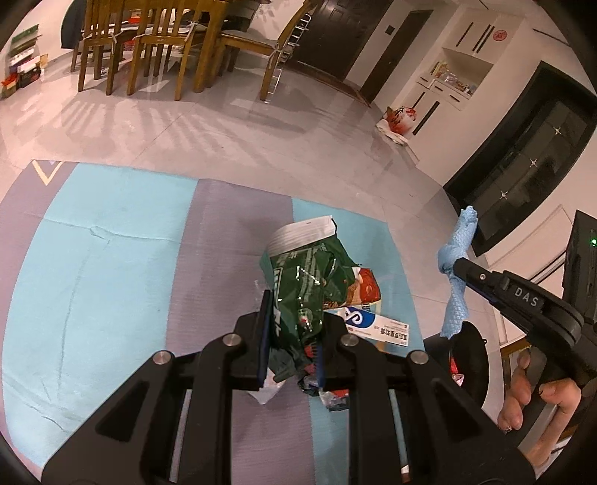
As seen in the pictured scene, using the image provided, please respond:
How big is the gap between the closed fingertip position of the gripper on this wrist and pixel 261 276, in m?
0.183

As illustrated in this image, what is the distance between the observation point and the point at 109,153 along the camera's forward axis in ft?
2.289

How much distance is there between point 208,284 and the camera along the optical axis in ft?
0.889

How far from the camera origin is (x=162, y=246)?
270mm

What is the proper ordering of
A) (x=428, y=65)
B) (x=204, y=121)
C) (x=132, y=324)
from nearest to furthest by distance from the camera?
(x=132, y=324), (x=204, y=121), (x=428, y=65)

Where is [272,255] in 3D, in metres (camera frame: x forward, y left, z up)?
(0.127, 0.009, -0.008)

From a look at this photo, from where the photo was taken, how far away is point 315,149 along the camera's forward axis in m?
1.282

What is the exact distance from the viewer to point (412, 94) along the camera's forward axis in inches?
84.95

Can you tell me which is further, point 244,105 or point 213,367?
point 244,105

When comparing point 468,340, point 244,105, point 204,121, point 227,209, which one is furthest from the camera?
point 244,105

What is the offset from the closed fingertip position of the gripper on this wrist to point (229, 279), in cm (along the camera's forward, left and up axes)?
(15.6, 7.7, -1.6)

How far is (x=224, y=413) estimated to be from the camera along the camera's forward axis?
0.046 meters

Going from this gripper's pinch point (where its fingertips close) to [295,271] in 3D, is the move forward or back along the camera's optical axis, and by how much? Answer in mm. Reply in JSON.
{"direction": "back", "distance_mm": 19}

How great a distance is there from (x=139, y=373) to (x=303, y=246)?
0.100 m

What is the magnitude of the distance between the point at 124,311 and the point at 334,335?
0.246 m

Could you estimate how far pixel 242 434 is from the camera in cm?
18.1

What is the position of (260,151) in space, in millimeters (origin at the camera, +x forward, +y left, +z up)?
(1059, 143, 435)

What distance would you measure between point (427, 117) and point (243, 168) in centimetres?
217.4

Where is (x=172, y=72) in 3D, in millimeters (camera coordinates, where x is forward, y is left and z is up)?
(1352, 980, 1409)

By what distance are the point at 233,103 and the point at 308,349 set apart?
5.122ft

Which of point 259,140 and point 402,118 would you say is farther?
point 402,118

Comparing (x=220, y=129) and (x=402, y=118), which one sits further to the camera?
(x=402, y=118)

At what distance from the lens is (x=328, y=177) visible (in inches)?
45.47

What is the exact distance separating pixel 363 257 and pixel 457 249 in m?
0.219

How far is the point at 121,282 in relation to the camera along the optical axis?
0.727ft

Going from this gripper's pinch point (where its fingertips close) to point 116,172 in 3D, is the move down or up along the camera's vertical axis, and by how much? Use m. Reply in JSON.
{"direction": "up", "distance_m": 0.150}

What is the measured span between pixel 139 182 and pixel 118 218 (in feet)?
0.247
